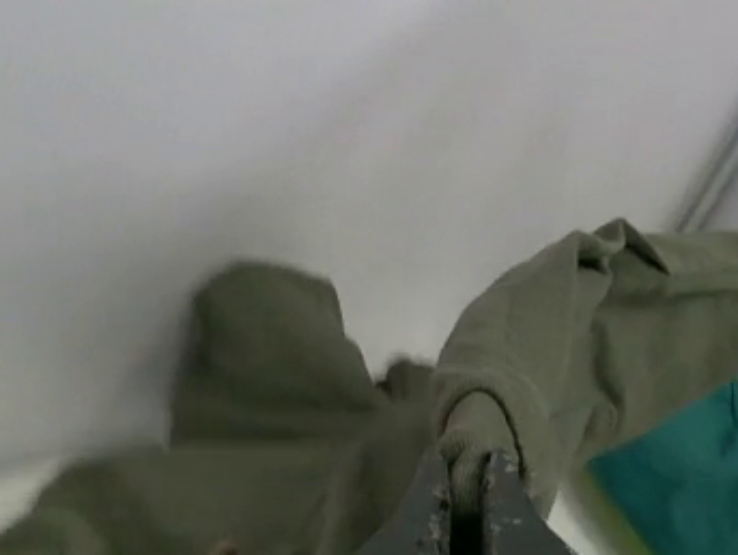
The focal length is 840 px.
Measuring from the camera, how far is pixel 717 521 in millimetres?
693

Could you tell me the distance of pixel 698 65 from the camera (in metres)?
0.785

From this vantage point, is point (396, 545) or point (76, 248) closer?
point (396, 545)

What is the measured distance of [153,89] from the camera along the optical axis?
0.513 m

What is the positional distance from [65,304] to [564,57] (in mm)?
419

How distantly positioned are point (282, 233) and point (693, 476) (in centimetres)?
42.1

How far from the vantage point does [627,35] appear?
2.304 ft

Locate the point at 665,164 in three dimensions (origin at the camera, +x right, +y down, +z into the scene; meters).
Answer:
(0.314, -0.122, 0.869)

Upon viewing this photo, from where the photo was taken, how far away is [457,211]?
2.408 feet

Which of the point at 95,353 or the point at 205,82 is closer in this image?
the point at 205,82

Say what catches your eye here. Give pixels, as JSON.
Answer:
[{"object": "olive cloth", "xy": [603, 321]}]

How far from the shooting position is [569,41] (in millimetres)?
668

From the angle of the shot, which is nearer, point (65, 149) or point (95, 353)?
point (65, 149)

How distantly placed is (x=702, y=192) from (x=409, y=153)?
45.5 cm

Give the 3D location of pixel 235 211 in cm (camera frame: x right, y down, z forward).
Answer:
(-9.1, -4.5, 60.3)

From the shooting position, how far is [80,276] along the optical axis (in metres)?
0.570

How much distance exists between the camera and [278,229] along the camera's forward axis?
63.5cm

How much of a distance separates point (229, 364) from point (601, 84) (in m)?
0.395
